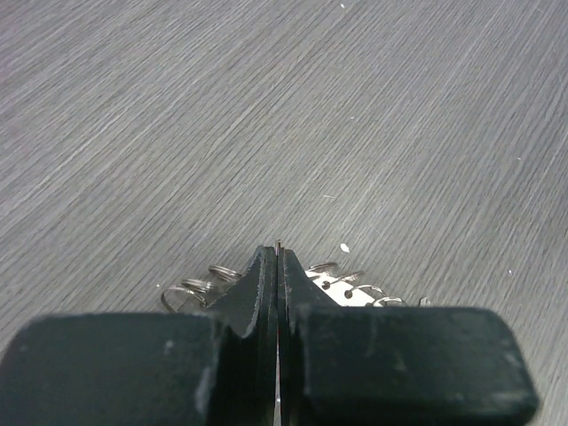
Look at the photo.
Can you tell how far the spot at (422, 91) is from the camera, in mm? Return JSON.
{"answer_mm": 228}
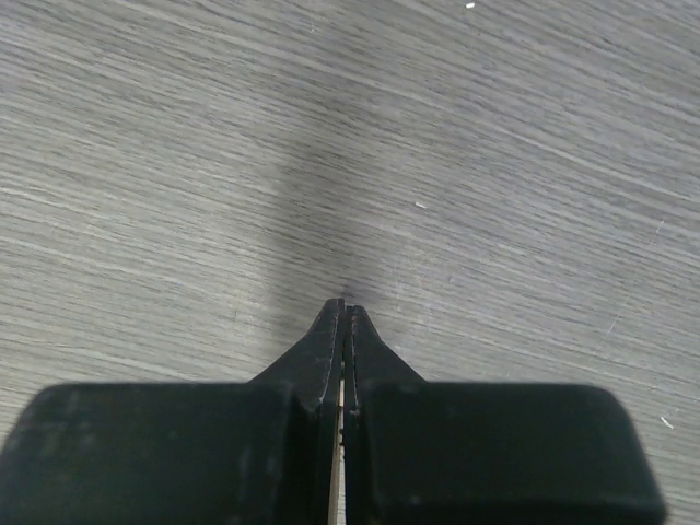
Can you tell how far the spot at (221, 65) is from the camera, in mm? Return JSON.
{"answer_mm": 133}
